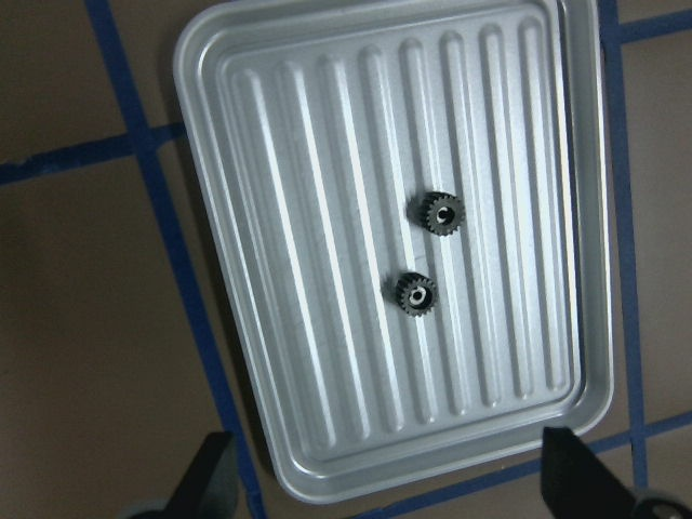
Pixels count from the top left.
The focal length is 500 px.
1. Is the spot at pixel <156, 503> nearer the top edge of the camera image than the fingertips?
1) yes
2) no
2
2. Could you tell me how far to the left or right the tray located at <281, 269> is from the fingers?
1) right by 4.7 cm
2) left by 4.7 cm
2
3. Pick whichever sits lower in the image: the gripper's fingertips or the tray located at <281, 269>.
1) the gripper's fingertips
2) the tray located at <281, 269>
1
